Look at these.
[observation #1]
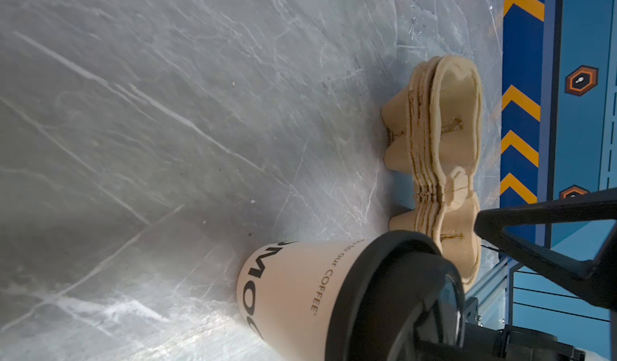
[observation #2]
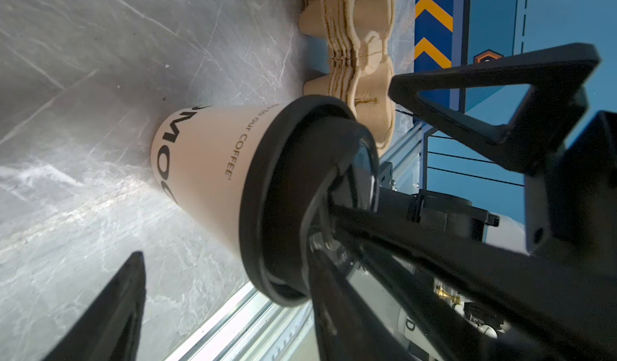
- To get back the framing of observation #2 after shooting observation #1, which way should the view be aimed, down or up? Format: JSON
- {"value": "down"}
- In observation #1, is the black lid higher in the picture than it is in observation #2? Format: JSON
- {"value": "no"}
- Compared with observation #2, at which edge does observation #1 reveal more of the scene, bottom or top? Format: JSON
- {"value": "top"}
